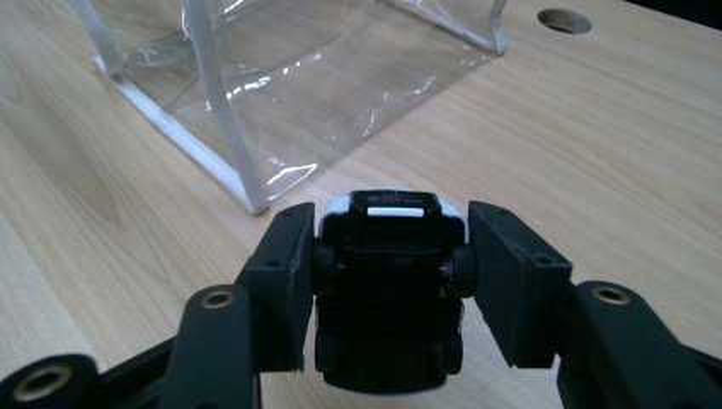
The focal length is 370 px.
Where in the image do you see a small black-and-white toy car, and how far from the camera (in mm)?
[389, 282], 93 mm

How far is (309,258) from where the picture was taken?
0.09m

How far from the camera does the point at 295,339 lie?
73mm

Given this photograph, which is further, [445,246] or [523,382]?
[523,382]

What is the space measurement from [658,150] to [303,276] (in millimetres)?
268

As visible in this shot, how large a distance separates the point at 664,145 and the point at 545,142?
0.08m

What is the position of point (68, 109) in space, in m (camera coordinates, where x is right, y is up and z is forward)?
(-0.200, 0.065, 0.252)

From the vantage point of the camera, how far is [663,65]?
30.4 centimetres

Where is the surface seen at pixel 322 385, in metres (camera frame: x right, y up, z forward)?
(-0.016, -0.075, 0.153)

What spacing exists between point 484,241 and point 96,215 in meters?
0.20

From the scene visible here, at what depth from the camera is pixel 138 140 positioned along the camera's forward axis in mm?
235

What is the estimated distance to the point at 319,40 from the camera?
313mm

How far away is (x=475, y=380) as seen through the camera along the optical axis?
0.509 ft

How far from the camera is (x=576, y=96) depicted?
27.5 centimetres

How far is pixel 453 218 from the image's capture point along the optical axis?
0.10 metres

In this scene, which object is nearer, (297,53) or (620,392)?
(620,392)

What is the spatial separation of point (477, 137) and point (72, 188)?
248mm

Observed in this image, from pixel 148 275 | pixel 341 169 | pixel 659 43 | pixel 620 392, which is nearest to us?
pixel 620 392
